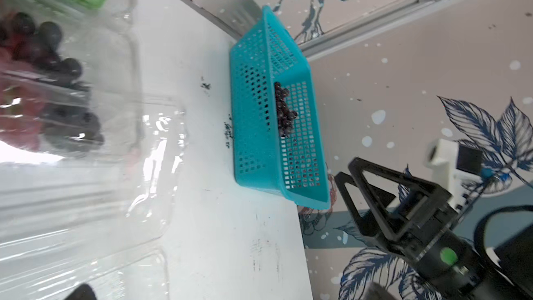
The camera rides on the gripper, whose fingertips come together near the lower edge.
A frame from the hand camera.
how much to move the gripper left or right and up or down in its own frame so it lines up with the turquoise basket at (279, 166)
right 80 millimetres and down 138 millimetres
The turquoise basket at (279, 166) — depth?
~425 millimetres
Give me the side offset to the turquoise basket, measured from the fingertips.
right 80 millimetres
